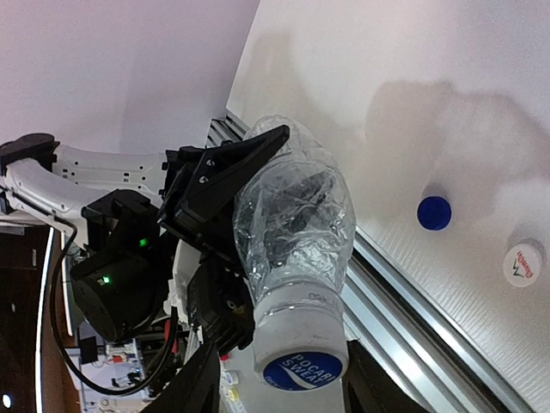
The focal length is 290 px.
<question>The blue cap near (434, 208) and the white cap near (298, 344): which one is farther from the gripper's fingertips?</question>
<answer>blue cap</answer>
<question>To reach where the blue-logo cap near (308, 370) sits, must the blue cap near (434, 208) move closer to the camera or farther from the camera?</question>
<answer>closer</answer>
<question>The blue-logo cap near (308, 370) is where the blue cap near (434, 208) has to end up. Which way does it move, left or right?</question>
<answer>left</answer>
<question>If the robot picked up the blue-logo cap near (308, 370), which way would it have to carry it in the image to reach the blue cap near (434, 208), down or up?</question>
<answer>up</answer>
